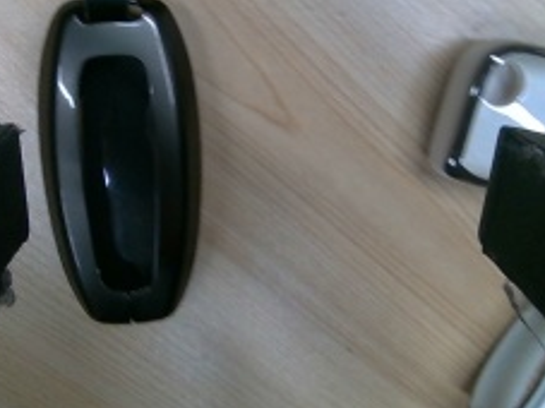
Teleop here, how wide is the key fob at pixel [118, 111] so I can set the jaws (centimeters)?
Around 3.9 cm, I'd say.
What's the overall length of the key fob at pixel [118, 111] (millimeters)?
It's 80 mm long.
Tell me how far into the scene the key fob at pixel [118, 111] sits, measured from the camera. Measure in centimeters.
The camera is 13.0 cm from the key fob at pixel [118, 111].
